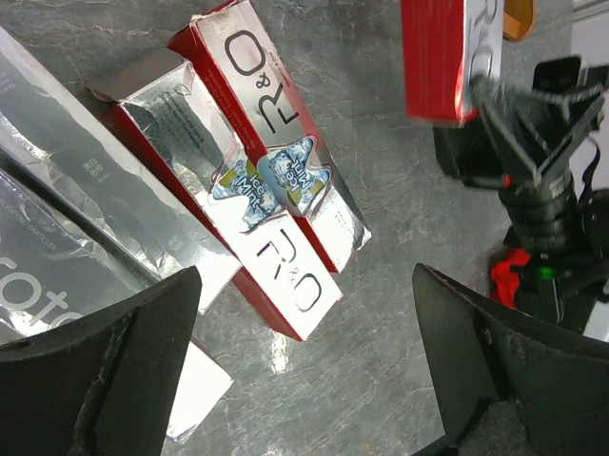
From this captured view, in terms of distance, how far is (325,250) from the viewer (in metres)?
0.266

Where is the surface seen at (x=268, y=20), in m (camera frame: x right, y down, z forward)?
(-0.031, -0.156, 0.275)

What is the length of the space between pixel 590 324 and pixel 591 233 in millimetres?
85

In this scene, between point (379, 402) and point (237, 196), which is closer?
point (237, 196)

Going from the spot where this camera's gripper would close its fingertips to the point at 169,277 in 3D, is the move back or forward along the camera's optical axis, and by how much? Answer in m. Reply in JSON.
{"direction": "back", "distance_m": 0.019}

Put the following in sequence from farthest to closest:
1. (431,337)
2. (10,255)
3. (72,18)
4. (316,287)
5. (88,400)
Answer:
(316,287) > (72,18) > (10,255) > (431,337) > (88,400)

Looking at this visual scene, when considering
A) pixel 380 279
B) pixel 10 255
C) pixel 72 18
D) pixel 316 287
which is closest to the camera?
pixel 10 255

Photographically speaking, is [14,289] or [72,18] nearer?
[14,289]

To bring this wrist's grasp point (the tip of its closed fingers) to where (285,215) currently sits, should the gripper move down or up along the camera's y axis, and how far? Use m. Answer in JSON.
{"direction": "up", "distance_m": 0.028}

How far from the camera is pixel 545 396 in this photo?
0.066 metres

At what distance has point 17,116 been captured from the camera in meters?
0.150

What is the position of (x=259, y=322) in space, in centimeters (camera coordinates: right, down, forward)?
(-3.8, 7.0, 28.1)

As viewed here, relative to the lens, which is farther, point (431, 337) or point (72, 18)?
point (72, 18)

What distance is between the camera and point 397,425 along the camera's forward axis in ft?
1.296

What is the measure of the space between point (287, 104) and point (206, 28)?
0.064 metres

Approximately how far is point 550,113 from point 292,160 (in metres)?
0.201

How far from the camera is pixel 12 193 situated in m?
0.157

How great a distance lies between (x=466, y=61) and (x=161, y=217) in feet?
0.665

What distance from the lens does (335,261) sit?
10.68 inches

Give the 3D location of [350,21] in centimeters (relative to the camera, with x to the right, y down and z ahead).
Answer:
(3.6, -18.5, 32.7)

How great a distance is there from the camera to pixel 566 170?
30.7cm

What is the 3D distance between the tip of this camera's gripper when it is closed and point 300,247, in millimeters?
104

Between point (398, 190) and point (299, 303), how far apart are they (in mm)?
182

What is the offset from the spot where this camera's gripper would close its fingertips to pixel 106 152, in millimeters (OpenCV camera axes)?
(-92, -54, 21)

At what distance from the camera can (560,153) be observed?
278mm

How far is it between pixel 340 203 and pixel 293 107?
75mm

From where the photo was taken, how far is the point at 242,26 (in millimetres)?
219
